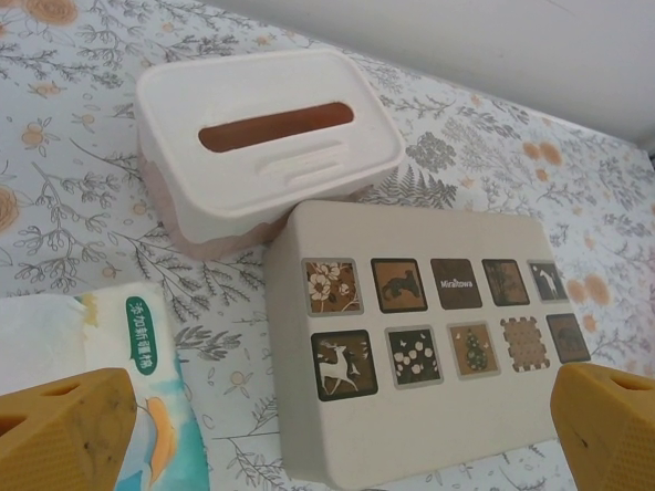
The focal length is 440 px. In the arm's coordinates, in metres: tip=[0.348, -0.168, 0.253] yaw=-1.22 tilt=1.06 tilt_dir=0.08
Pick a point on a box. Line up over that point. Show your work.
Box: at (248, 136)
Spot straight below the gripper: (195, 454)
Error right in the picture: about -0.003 m
Error up in the picture: about 0.195 m
Picture right, in the arm's axes = (cos(yaw), sin(yaw)) = (cos(-1.22), sin(-1.22)) = (0.344, -0.939)
Picture up, in the arm's axes = (-sin(yaw), cos(yaw)) = (0.939, 0.344)
Move = error right * picture right + error up * picture up = -0.003 * (0.344, -0.939) + 0.195 * (0.939, 0.344) = (0.182, 0.070) m
Goal = tip + move = (0.348, -0.168) + (0.182, 0.070) = (0.530, -0.098) m
Distance to move = sqrt(0.182^2 + 0.070^2) = 0.195 m
Lined up to begin with (within 0.02 m)? 0.195 >= 0.02, so no
